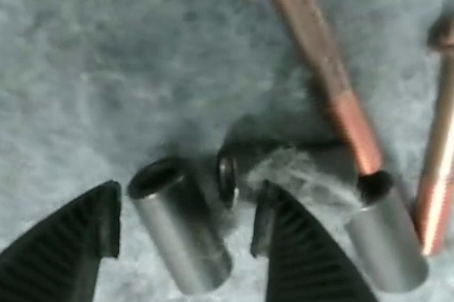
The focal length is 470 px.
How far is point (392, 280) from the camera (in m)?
0.14
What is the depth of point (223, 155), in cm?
12.5
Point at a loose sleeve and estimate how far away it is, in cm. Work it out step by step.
Position in the image: (178, 225)
Endpoints: (153, 163), (215, 289)
Size in pixels = sqrt((215 - 153)^2 + (289 - 163)^2) = 140 px
Actual size: about 3.9 cm
Depth = focal length * actual size / size in pixels = 470 * 3.9 / 140 = 13.1 cm
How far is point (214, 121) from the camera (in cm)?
12.3
